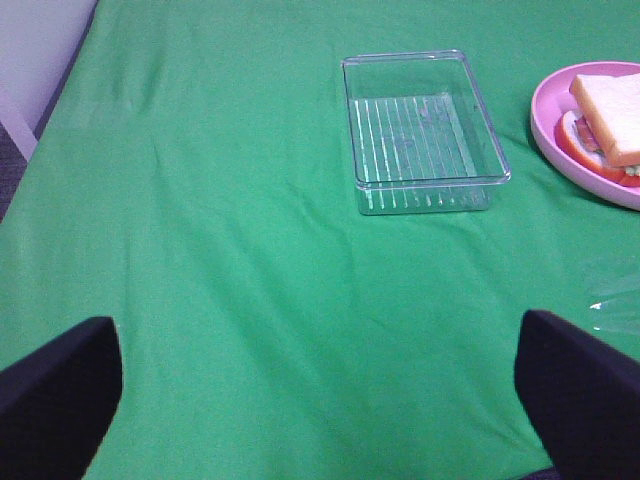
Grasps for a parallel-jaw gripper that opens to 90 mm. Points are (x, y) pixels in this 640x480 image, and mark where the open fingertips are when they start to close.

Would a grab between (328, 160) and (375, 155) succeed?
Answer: Yes

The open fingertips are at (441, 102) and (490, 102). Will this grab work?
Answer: Yes

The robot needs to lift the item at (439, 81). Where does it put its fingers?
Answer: [[451, 137], [507, 141]]

